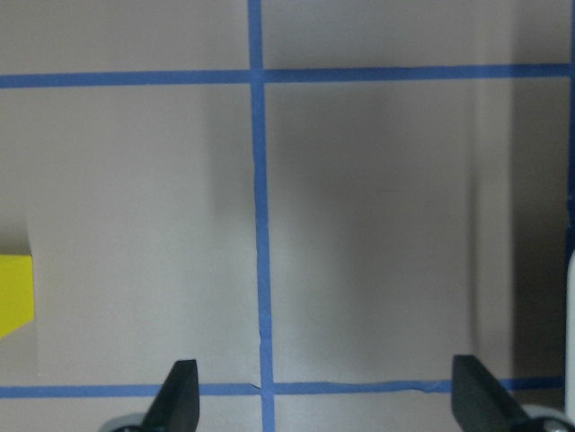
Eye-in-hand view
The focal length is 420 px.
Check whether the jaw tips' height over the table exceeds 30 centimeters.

no

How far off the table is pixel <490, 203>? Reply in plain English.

It's 0.0 centimeters up.

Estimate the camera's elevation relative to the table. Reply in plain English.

The camera is at 32.4 centimeters.

